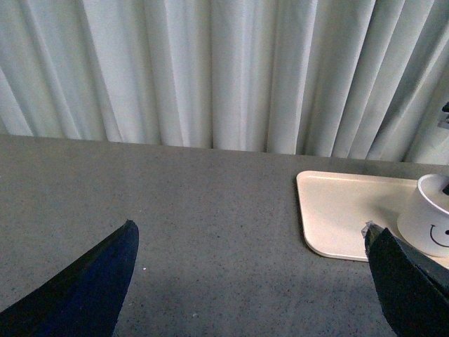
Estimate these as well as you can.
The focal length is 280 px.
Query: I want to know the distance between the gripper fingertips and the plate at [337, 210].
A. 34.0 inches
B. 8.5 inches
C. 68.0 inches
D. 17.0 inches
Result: D.
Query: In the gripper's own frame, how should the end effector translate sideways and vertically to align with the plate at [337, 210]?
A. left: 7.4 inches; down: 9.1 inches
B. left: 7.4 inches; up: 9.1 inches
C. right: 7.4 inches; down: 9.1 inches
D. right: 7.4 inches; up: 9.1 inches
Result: C.
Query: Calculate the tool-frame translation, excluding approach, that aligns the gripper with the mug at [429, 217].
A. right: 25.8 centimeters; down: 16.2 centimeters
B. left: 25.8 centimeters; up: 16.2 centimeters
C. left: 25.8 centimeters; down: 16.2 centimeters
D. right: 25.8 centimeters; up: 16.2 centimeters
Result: A.
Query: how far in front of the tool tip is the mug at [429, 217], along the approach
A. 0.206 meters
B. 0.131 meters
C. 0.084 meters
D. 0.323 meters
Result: A.
